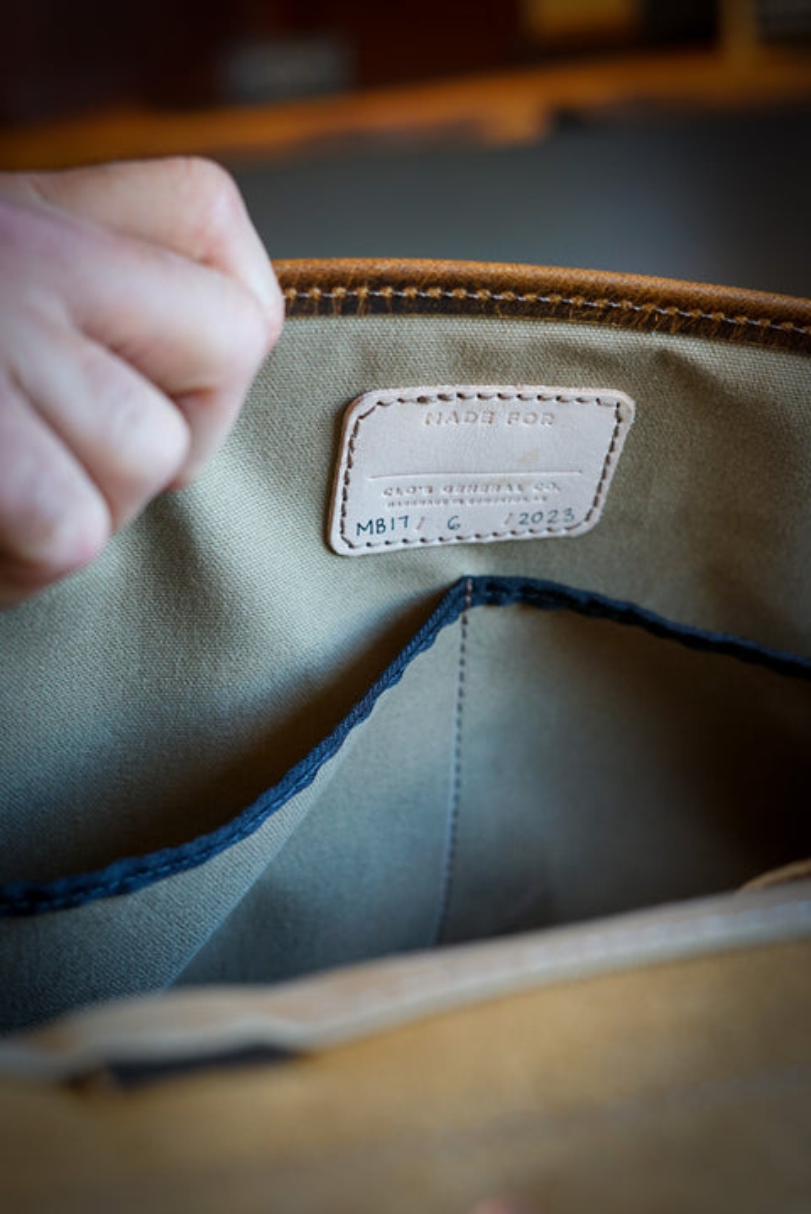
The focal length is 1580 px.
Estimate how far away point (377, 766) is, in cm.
37.8
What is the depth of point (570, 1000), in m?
0.251
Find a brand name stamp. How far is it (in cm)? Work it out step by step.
Location: (475, 464)
Edges: (337, 487), (624, 440)
Span in the image = √((624 - 337)² + (487 - 440)²) = 291 px
True span ≈ 6.2 cm
Depth = focal length × true span / span in the image = 1580 × 6.2 / 291 = 33.7 cm
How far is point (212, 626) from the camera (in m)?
0.342
